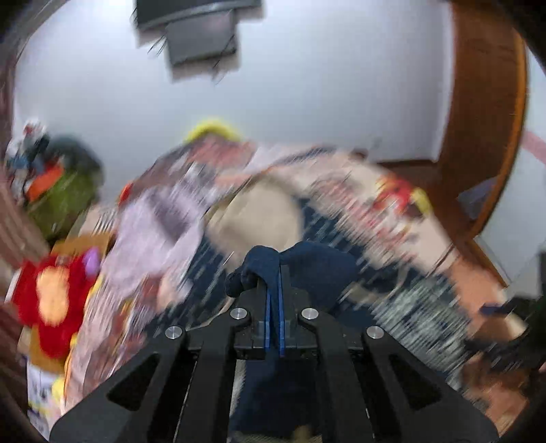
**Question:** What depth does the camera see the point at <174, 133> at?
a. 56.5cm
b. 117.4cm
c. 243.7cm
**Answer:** b

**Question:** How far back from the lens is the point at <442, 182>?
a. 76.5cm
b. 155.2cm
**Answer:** b

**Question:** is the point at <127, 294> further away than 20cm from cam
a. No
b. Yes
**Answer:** b

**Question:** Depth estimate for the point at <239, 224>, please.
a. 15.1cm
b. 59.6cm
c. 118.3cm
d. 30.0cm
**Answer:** d

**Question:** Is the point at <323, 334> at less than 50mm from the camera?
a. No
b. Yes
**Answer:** a

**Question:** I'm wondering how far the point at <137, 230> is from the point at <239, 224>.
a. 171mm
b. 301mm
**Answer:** b

